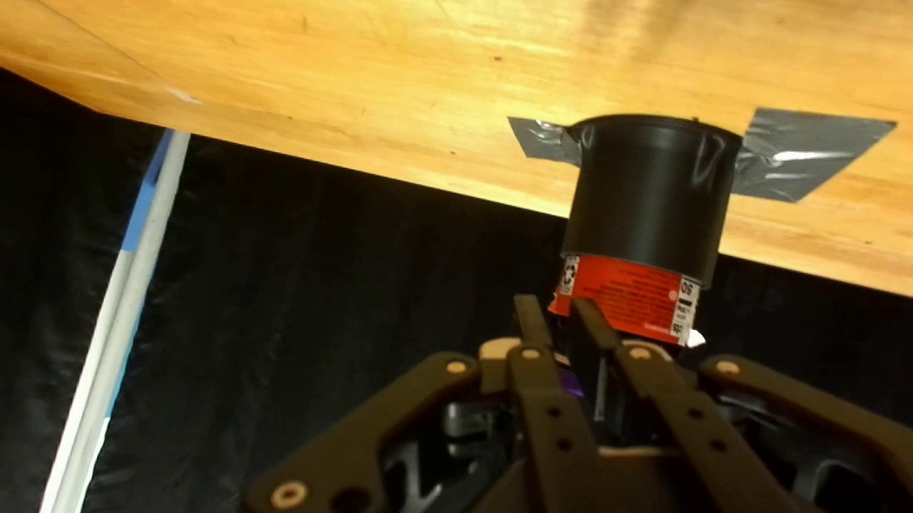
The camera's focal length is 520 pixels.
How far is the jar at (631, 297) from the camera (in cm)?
25.6
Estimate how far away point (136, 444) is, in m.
0.868
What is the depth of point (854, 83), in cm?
18.2
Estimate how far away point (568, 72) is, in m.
0.226
